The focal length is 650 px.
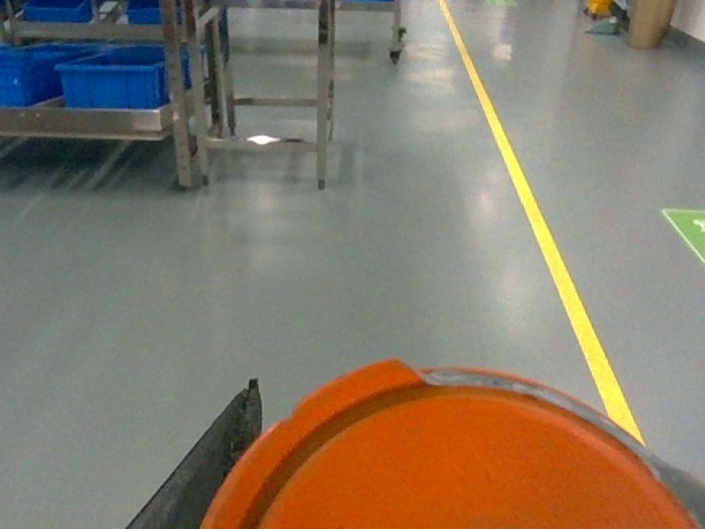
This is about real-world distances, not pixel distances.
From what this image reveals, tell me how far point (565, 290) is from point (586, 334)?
8.84 inches

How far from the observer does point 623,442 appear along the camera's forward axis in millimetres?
79

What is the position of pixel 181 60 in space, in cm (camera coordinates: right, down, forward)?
(-61.7, -73.6, 231.0)

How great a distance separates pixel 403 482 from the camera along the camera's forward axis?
0.074m

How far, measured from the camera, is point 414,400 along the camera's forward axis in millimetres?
75

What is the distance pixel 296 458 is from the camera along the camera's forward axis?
0.246 feet

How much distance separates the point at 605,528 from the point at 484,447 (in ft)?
0.050

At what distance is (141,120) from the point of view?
2.285 m

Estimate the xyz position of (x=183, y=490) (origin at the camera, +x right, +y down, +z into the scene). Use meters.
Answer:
(-0.020, 0.027, 0.077)

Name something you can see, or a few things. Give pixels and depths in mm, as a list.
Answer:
- orange rounded cap [476, 516]: 74 mm

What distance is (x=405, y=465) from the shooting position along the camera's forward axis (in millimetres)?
74

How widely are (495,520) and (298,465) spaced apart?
0.023 metres

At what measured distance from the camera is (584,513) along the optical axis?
0.073m

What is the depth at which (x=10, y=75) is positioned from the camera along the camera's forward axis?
226.1 centimetres
